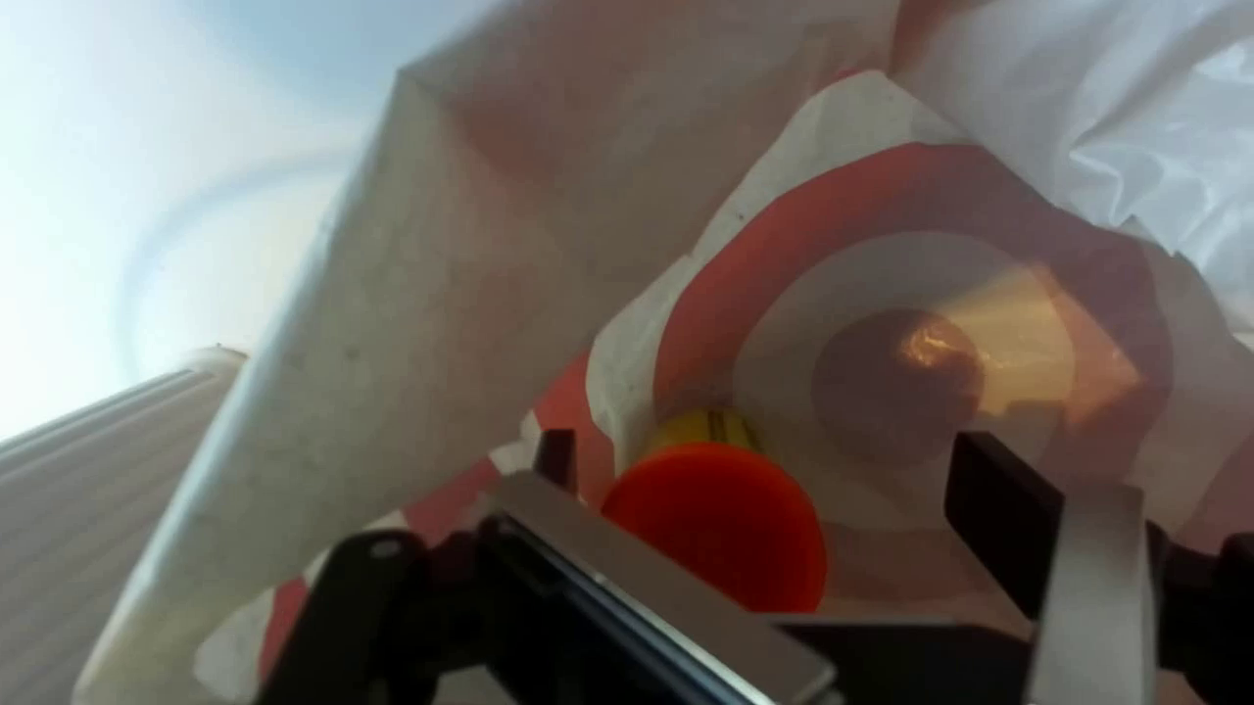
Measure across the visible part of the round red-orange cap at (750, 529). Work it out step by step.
Physical size ≈ 4.5 cm
Edges: (643, 460), (826, 578)
Size in the image = sqrt((826 - 643)^2 + (578 - 460)^2) = 218 px
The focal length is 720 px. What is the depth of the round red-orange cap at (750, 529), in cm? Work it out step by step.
Distance = focal length * physical size / size in the image = 720 * 4.5 / 218 = 14.9 cm
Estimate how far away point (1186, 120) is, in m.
0.158
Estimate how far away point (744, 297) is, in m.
0.195
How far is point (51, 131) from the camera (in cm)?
21.2
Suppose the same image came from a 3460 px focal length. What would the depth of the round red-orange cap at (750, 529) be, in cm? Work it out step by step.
Distance = focal length * physical size / size in the image = 3460 * 4.5 / 218 = 71.4 cm
